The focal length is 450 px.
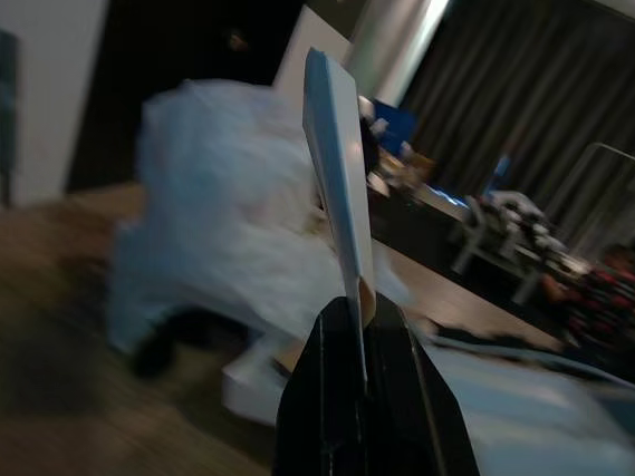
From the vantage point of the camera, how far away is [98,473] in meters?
0.20

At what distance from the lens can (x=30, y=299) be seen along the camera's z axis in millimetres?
284

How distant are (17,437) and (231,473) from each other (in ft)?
0.33

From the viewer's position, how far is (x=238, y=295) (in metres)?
0.23

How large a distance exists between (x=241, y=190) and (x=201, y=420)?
0.13m

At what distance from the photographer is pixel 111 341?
0.897ft

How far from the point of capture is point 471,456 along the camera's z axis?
65 millimetres

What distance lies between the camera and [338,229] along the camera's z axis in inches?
3.29

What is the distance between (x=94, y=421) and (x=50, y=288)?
4.43 inches

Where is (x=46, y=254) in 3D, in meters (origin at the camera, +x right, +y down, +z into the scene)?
(-0.194, 0.012, 0.326)

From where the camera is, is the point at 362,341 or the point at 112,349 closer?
the point at 362,341

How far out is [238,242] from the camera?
23.5 centimetres

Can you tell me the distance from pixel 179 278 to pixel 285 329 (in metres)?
0.06

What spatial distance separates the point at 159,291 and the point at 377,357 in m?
0.20

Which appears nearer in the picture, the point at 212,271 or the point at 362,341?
the point at 362,341

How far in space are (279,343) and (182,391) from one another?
7.2 centimetres

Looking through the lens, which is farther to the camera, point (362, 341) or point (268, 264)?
point (268, 264)

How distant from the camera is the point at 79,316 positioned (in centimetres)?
28.8

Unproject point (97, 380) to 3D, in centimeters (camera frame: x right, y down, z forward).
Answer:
(-12.1, 7.9, 25.0)

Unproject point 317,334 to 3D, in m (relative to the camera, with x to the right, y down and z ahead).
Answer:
(0.000, 0.018, 0.083)

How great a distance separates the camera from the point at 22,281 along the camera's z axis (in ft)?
0.96
